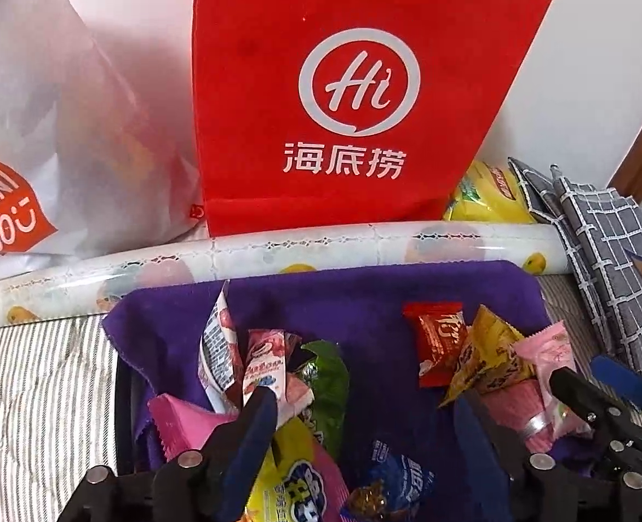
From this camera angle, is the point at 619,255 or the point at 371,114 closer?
the point at 371,114

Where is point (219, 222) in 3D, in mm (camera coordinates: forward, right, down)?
(283, -88, -35)

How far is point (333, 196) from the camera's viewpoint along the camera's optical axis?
279 millimetres

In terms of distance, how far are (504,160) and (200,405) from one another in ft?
1.549

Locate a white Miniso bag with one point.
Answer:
[26, 153]

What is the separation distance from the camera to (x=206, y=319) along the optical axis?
23.0 cm

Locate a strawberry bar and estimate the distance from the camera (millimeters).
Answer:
[267,367], 160 millimeters

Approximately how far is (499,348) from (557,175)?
0.259 metres

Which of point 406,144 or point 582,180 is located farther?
point 582,180

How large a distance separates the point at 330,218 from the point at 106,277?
19.1 centimetres

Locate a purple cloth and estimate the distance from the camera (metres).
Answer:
[371,290], 0.258 metres

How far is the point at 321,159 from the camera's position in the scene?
0.252m

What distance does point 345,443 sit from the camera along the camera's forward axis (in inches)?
7.47

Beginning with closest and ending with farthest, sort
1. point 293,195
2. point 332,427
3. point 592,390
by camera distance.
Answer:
point 592,390
point 332,427
point 293,195

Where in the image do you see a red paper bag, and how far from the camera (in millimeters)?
(343, 82), 206 millimeters

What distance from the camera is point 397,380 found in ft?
0.734

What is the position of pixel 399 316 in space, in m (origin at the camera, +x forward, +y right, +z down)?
(0.258, 0.062, 0.044)

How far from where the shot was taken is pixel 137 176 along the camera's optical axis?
22.9 cm

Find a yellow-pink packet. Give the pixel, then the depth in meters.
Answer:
[299,510], 0.121 meters

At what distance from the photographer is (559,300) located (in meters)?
0.311

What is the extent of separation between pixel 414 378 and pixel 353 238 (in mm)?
114

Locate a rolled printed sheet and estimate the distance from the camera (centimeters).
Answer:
(261, 257), 23.8 centimeters

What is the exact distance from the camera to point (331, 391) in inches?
6.82
